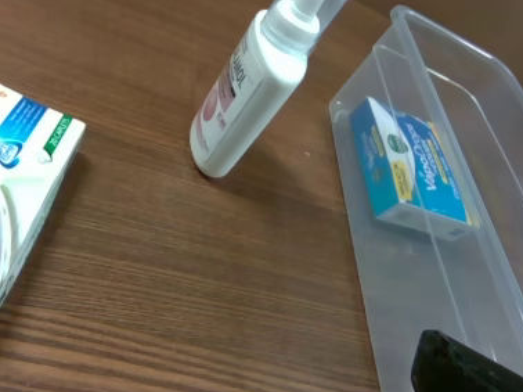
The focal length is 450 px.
Query: Relative to my gripper, is the small white bottle on the left or the right? Tell me briefly.
Result: Right.
Query: How far do I need to slide sideways to line up with the container @ x=486, y=276 (inches)? Tell me briefly.
Result: I'd say 5.5 in right.
Query: Advance the TCP 7.6 in along its approach direction: would it remain short of the container @ x=486, y=276? (Y/N)
Result: N
